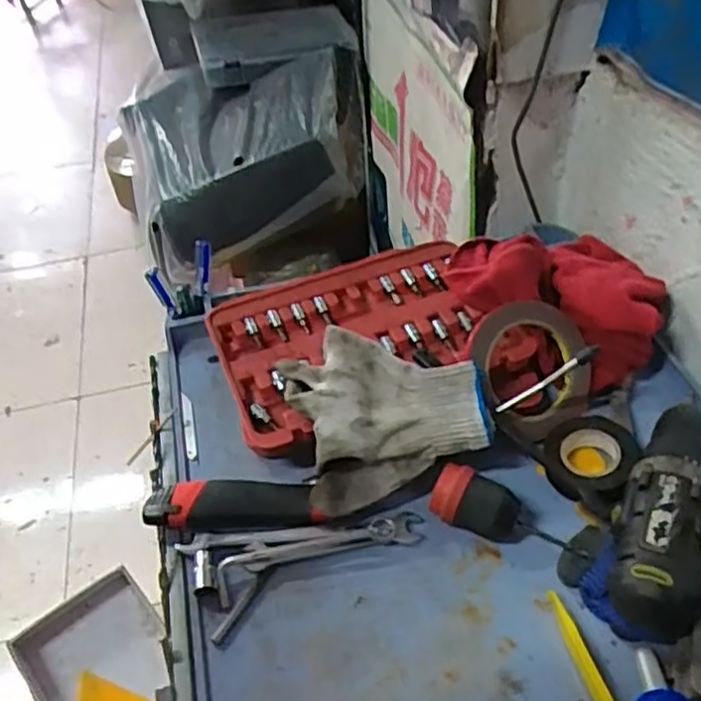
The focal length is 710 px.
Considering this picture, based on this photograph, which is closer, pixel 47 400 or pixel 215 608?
pixel 215 608

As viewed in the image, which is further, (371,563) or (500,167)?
(500,167)

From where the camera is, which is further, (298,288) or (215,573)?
(298,288)

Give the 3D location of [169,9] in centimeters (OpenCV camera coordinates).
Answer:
(-50.7, -95.4, 200.0)

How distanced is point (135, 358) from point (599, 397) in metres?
1.712

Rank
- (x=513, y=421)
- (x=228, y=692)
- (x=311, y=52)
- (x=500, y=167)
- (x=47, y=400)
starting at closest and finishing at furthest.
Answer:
1. (x=228, y=692)
2. (x=513, y=421)
3. (x=500, y=167)
4. (x=311, y=52)
5. (x=47, y=400)

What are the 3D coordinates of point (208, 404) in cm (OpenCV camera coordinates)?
(-13.1, 5.0, 65.7)

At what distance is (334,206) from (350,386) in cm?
85.5

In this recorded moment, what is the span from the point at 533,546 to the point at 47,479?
152.8 cm

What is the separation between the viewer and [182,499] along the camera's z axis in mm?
542

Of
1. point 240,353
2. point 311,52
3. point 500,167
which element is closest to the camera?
point 240,353

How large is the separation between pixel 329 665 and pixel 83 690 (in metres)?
0.915

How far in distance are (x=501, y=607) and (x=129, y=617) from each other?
3.124ft

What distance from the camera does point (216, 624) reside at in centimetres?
49.1

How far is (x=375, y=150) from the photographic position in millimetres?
1297

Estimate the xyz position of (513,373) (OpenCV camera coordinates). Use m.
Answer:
(0.138, 0.020, 0.605)

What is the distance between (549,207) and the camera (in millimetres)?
810

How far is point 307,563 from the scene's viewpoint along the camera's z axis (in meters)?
0.518

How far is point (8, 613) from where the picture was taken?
1.471 meters

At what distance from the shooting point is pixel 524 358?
1.987 ft

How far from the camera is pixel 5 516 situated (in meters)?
1.696

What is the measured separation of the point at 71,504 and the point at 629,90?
1.505 meters

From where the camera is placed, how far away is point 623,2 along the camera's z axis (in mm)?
666
